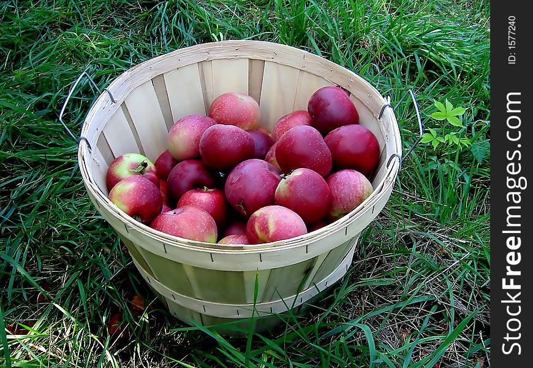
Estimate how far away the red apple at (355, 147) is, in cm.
72.2
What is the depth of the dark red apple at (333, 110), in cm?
75.5
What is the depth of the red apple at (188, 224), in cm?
64.8
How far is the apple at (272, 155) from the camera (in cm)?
76.8
